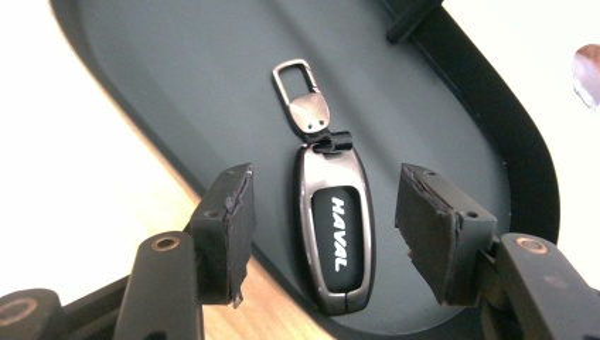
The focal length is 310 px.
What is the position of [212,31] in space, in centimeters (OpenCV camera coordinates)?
(-4.7, -7.6, 16.8)

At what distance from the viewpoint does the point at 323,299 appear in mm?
151

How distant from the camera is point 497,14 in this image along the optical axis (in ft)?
0.649

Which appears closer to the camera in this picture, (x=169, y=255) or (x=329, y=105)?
(x=169, y=255)

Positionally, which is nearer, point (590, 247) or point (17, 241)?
point (17, 241)

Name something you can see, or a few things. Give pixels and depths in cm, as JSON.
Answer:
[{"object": "white word HAVAL", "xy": [337, 234], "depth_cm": 15.3}, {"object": "dark oval tray", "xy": [140, 64], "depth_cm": 16.1}, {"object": "small metal clip", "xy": [299, 97], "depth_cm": 17.2}]

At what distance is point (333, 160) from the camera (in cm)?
15.9

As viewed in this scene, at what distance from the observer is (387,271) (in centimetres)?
17.2

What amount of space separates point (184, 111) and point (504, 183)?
19.2 cm

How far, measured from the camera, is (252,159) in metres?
0.166

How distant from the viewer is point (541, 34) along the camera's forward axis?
0.202 meters

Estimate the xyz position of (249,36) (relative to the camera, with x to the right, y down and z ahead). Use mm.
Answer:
(-28, -74, 171)

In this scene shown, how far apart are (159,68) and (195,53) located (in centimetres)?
2.1

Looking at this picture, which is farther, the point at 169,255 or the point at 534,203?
the point at 534,203

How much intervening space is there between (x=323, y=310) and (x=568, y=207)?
0.171 meters

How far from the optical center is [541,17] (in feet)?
0.666

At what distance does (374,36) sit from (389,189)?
0.091 metres

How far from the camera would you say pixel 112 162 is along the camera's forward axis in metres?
0.155
